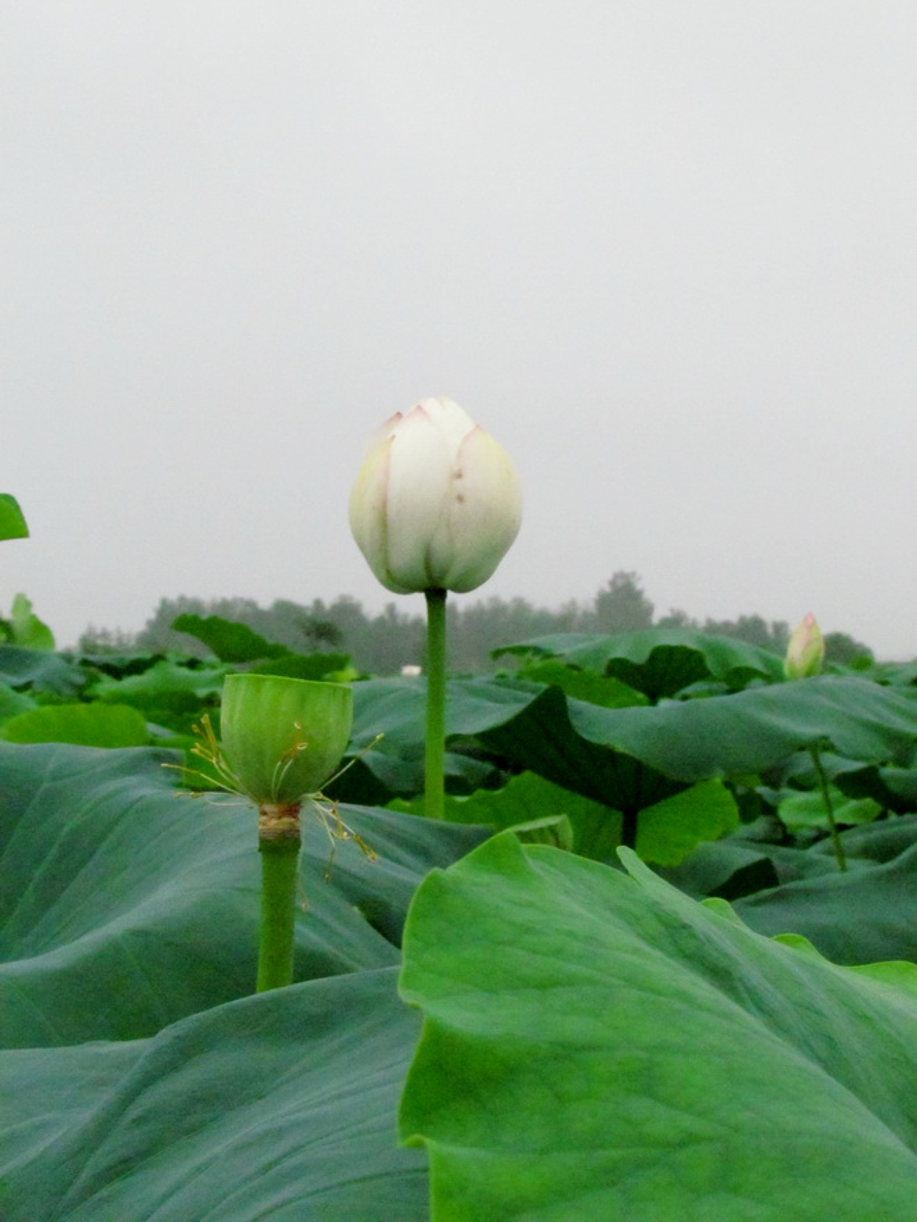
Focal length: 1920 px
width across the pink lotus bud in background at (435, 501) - 0.11 meters
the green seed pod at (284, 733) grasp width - 0.06 meters
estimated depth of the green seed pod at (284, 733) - 0.83 meters
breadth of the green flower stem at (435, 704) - 0.01 meters
